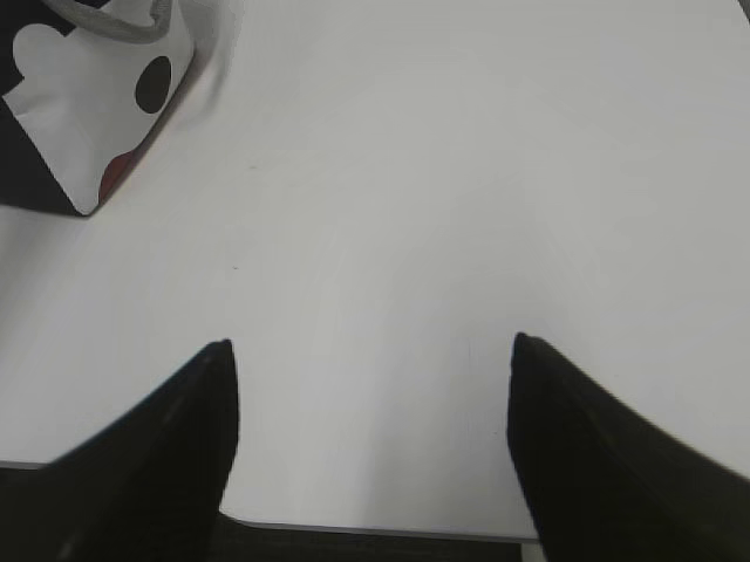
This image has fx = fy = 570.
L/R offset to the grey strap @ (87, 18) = left by 17.4 cm
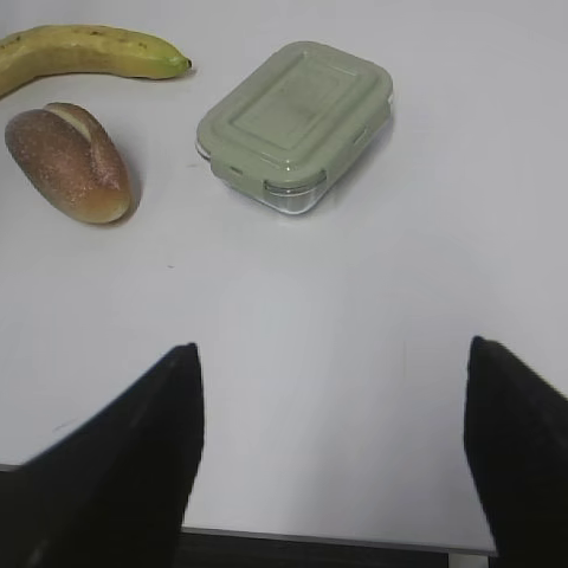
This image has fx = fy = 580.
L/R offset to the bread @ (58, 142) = left by 18.0 cm
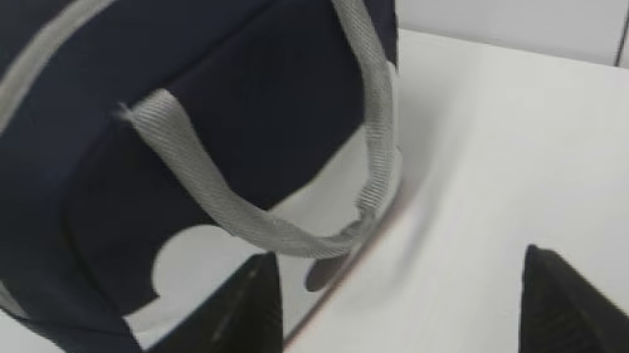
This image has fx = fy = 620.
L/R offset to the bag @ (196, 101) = left by 7.8 cm
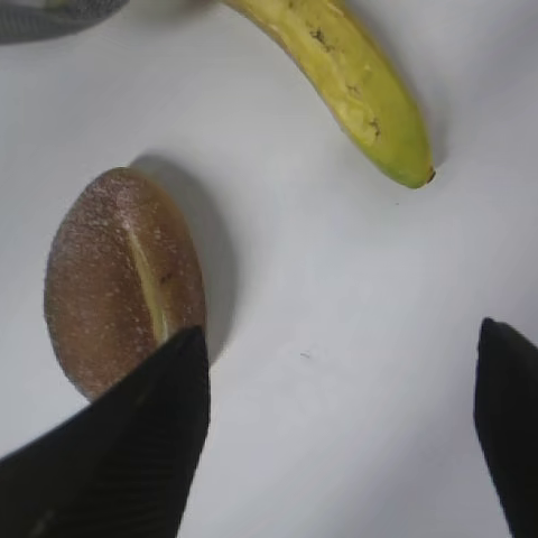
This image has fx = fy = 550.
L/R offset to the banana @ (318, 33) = left by 0.7 cm
